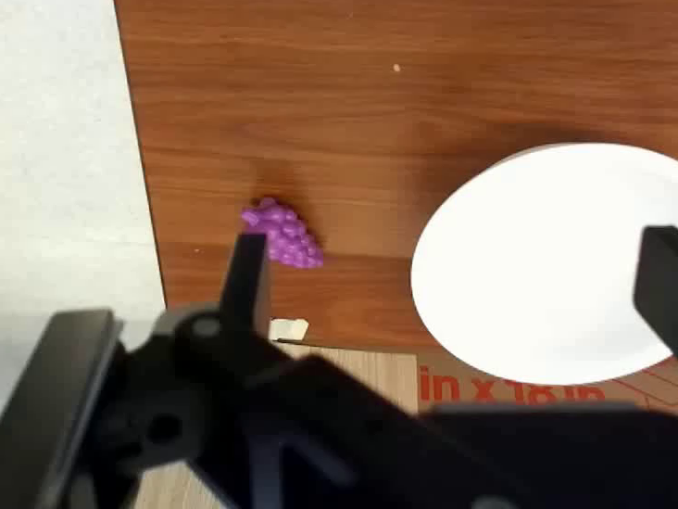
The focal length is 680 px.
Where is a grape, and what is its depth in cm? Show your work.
Location: (291, 235)
Endpoints: (253, 203), (313, 268)
Size in pixels = √((313 - 253)² + (268 - 203)²) = 88 px
True size ≈ 7.1 cm
Depth = focal length × true size / size in pixels = 680 × 7.1 / 88 = 54.9 cm
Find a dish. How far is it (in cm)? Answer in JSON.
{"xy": [551, 277], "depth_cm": 53.5}
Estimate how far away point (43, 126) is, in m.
1.38
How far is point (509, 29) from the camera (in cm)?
43.7
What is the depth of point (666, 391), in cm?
62.8
